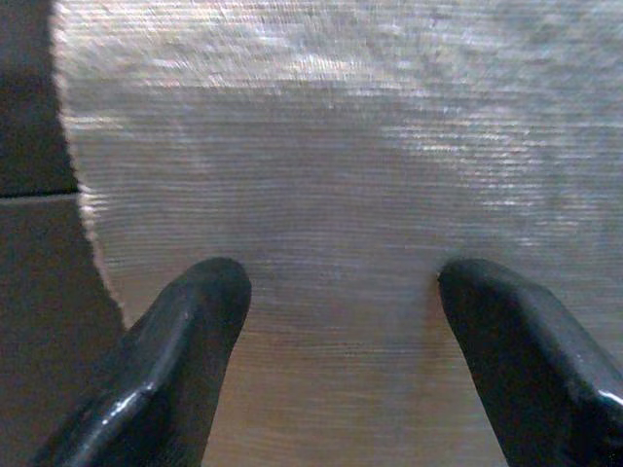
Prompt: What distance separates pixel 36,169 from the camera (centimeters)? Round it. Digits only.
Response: 10

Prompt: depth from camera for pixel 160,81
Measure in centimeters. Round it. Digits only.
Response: 9

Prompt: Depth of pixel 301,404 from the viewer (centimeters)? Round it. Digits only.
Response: 12

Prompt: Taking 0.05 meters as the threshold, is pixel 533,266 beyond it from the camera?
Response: yes

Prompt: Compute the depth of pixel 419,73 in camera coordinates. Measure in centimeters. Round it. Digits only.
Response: 9

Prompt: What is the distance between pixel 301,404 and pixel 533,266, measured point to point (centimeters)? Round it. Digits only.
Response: 8

